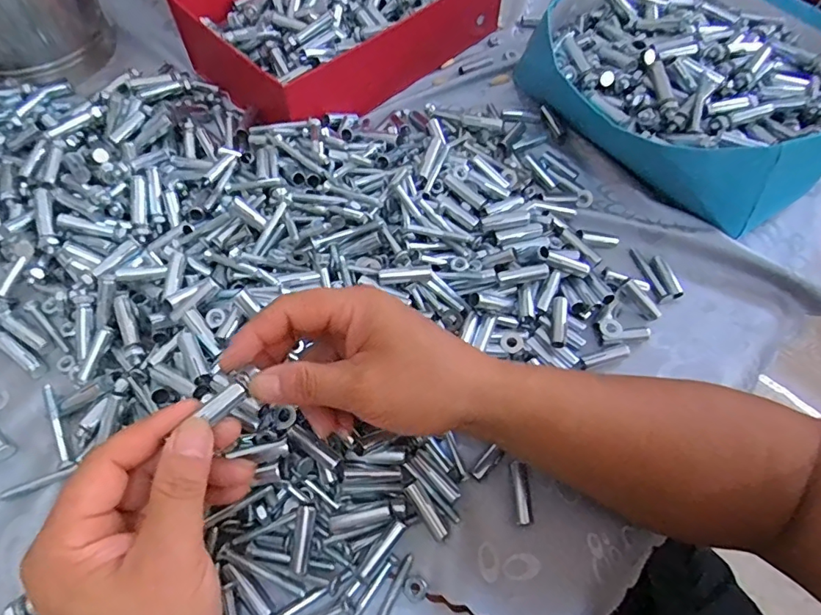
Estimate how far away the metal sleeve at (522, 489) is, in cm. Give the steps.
Edge pixels: (517, 460), (526, 526)
Actual size ~ 4.4 cm
Size in pixels = sqrt((526 - 517)**2 + (526 - 460)**2) = 67 px
Focal length ~ 490 px
Distance from the camera = focal length * actual size / size in pixels = 490 * 4.4 / 67 = 32.2 cm
